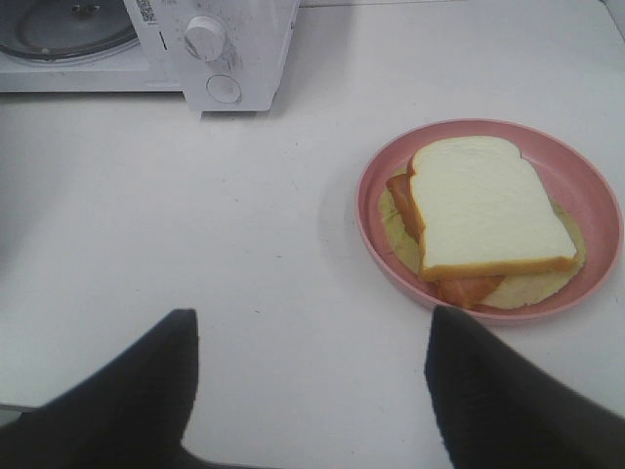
<question>Distance from the end of the fingers to the plate at (x=581, y=186), please. Use cm.</question>
<answer>~38.4 cm.</answer>
<question>In which lateral direction, left or right, does the sandwich at (x=483, y=210) sit relative to the gripper?</question>
<answer>Right.</answer>
<question>How much further along its pointing direction must the tool tip go to reach the level of the sandwich at (x=483, y=210), in cm?</question>
<answer>~24.8 cm.</answer>
